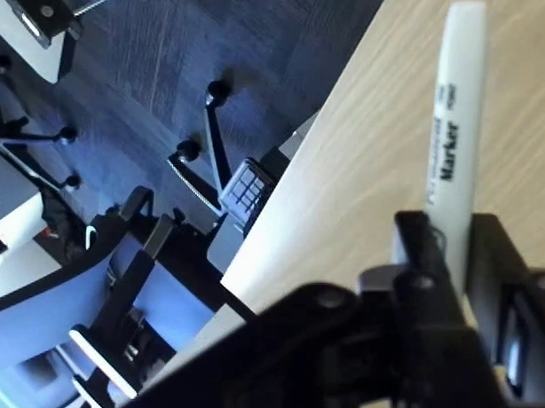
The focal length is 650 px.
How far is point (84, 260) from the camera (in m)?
1.60
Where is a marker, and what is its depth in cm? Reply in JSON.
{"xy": [459, 96], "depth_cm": 15.4}
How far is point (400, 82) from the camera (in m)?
0.46
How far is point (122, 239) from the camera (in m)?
1.68
